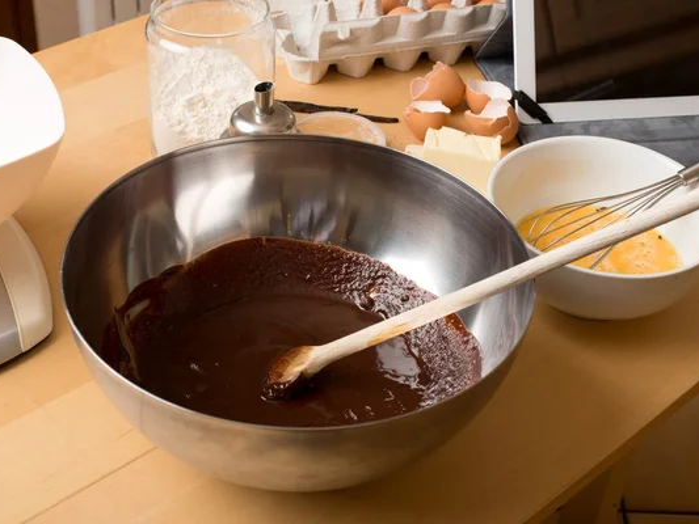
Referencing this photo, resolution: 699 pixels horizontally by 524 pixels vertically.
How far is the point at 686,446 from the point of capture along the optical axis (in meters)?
1.40

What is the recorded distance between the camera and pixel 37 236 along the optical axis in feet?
2.90

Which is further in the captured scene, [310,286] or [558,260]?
[310,286]

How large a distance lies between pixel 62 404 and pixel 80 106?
476 millimetres

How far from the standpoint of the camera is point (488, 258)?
77cm

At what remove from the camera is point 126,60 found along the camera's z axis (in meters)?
1.16

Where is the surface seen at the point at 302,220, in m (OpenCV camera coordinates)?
(-0.05, -0.04, 0.86)

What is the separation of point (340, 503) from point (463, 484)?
0.32 feet

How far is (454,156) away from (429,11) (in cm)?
27

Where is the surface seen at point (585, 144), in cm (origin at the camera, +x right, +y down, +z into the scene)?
(25, -12, 93)

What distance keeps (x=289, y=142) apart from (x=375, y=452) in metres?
0.37

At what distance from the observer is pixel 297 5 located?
1.18 m

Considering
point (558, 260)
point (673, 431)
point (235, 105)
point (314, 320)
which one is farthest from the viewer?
point (673, 431)

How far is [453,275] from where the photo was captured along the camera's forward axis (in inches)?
32.1

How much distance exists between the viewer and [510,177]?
0.89m

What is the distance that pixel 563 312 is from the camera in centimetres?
84

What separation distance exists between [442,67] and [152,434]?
687 mm

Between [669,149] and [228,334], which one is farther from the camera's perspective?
[669,149]

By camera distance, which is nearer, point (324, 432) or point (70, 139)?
point (324, 432)

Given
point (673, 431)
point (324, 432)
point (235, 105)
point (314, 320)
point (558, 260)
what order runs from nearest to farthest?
point (324, 432), point (558, 260), point (314, 320), point (235, 105), point (673, 431)

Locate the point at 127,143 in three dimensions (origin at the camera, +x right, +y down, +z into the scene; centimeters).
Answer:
(-26, -14, 103)

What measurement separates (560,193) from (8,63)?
1.86 ft

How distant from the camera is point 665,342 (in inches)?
32.4
